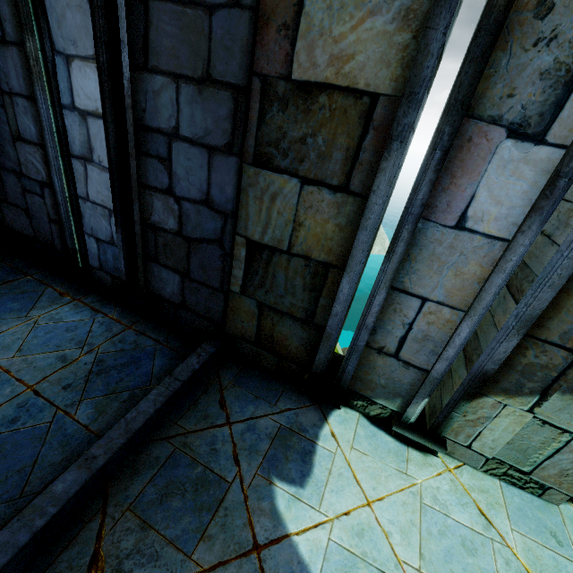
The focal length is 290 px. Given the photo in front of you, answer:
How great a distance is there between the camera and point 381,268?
7.63 ft

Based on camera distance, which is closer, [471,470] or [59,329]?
[471,470]

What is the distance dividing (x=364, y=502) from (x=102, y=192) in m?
3.97

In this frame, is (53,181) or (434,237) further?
(53,181)

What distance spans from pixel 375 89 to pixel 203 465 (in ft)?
9.94

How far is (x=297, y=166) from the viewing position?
2.26 m

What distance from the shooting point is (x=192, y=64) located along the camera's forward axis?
7.34 feet

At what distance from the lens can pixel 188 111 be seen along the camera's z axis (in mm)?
2404

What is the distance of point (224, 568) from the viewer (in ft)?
5.97

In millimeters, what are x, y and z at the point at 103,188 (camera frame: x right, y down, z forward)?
(-2021, -1082, 3162)

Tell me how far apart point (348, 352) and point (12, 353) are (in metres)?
3.33

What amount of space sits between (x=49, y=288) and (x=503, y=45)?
198 inches

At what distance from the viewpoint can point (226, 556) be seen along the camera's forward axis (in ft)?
6.14

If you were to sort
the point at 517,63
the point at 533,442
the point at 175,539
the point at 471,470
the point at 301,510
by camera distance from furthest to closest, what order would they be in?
the point at 471,470 → the point at 533,442 → the point at 301,510 → the point at 175,539 → the point at 517,63

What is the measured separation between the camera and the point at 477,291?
82.9 inches

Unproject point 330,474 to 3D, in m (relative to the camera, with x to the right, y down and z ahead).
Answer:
(0.38, 1.60, 2.44)

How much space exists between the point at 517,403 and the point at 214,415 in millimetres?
2586

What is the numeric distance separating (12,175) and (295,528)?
5092 mm

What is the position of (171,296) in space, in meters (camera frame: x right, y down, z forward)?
(-1.38, 0.12, 3.44)

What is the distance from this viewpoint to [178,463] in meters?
2.29

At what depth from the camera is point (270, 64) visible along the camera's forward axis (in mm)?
2047

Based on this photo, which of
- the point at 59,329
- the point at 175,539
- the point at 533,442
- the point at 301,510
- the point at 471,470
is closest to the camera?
the point at 175,539

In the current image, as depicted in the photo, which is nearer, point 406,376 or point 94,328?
point 406,376
